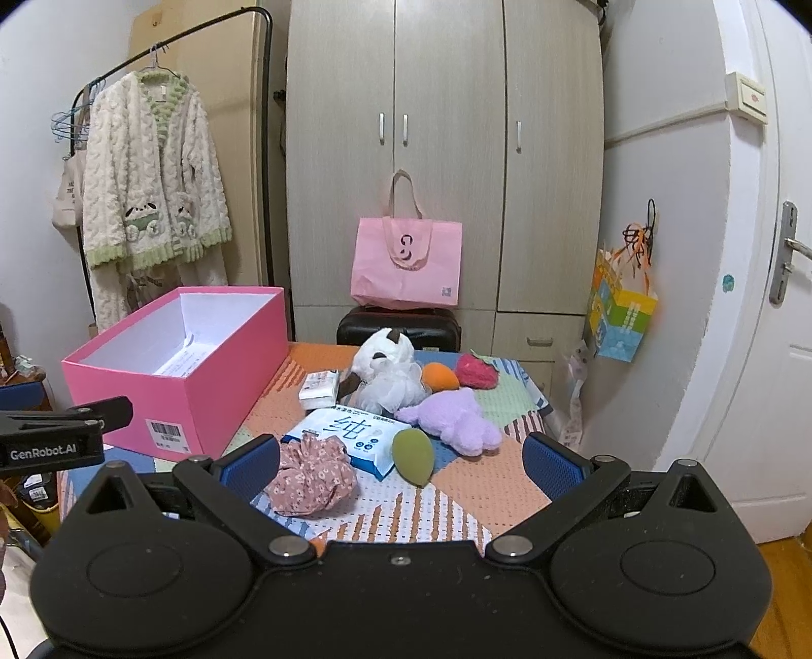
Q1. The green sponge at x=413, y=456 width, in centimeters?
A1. Probably around 4.0 centimeters.

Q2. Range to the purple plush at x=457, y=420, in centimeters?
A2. Roughly 39.0 centimeters from the viewpoint.

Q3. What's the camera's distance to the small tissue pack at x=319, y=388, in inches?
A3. The depth is 17.0 inches.

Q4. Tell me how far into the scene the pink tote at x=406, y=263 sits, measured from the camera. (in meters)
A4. I'd estimate 1.072 meters.

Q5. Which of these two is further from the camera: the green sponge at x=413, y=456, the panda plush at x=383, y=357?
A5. The panda plush is the farther one.

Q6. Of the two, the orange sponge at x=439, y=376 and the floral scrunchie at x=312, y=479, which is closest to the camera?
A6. That's the floral scrunchie.

